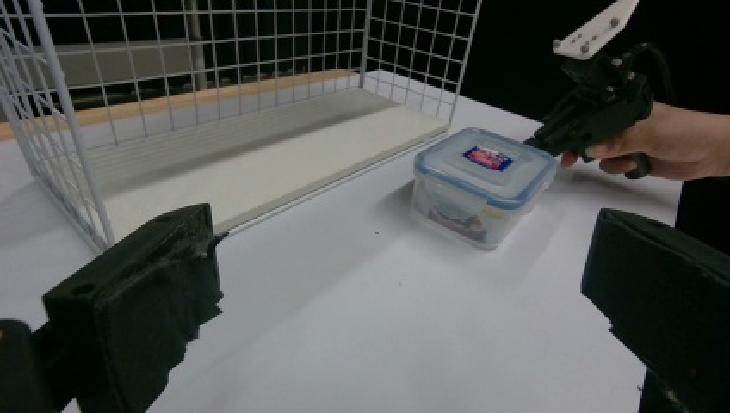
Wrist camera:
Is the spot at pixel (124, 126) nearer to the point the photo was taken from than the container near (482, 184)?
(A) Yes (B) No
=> (B) No
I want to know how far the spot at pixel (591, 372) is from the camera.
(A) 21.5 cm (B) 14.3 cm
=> (A) 21.5 cm
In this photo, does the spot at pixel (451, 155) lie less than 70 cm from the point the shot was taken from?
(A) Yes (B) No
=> (A) Yes
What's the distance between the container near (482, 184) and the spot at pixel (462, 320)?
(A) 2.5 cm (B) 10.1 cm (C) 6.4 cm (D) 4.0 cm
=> (B) 10.1 cm
